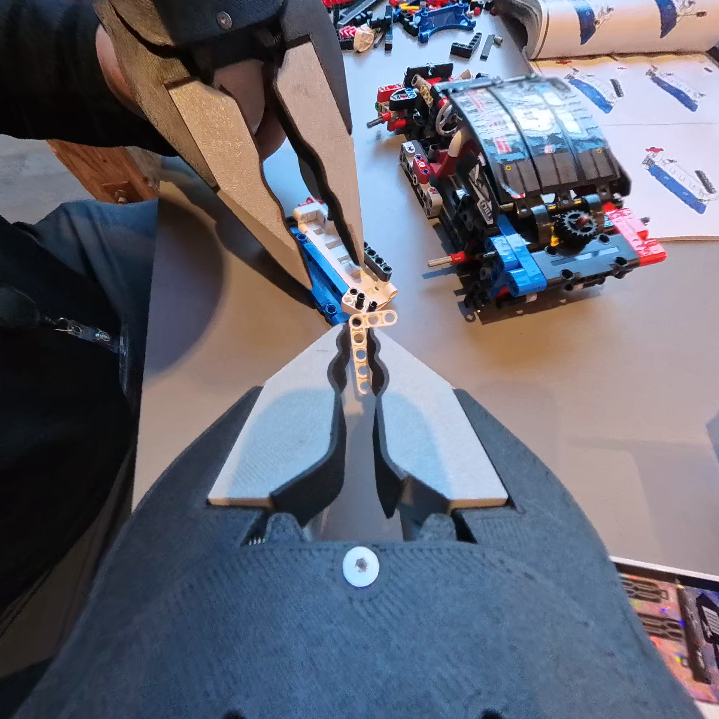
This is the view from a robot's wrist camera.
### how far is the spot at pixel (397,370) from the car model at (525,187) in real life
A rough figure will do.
14 centimetres

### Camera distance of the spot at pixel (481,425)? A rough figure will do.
8 centimetres

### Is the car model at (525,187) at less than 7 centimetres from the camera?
no

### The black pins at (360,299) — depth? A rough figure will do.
18 centimetres

